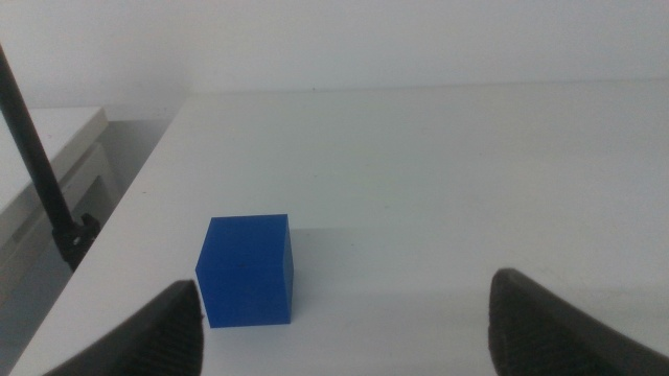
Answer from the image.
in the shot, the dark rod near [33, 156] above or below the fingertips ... above
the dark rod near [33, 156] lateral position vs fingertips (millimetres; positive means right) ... -257
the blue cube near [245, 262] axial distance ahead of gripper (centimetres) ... 13.7
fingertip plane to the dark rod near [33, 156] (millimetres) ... 284
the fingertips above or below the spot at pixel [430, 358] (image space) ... above
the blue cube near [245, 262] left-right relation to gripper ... left
